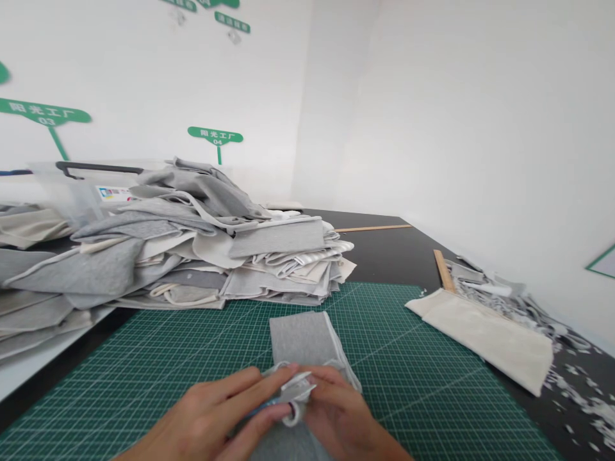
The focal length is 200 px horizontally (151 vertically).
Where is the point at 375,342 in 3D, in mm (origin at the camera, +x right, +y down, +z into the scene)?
(123, 267, 349)

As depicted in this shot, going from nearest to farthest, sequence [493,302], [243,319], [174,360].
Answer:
1. [174,360]
2. [243,319]
3. [493,302]

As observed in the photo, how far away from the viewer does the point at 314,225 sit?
0.435m

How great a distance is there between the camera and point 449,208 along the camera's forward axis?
1157mm

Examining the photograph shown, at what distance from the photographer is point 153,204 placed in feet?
1.240

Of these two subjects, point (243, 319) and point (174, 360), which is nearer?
point (174, 360)

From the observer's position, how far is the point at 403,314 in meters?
0.418

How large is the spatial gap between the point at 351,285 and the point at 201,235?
15.02 inches

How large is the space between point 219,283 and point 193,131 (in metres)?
1.405

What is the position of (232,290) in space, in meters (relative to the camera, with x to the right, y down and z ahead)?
(-0.148, 0.161, 0.407)

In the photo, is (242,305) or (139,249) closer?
(139,249)

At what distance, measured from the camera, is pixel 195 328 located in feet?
1.178

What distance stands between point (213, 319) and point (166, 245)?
0.202 metres

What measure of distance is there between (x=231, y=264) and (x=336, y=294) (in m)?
0.255

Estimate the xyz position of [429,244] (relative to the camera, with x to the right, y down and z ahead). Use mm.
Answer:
(538, 84, 837)

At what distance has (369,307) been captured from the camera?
43.4cm

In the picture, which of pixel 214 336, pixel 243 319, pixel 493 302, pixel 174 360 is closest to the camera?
pixel 174 360

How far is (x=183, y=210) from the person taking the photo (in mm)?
399

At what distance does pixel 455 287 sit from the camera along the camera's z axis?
52.4 centimetres

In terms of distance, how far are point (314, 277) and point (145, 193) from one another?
387 mm

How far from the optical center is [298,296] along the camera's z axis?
1.419 ft

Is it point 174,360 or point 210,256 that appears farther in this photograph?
point 210,256

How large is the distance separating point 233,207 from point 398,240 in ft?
2.334
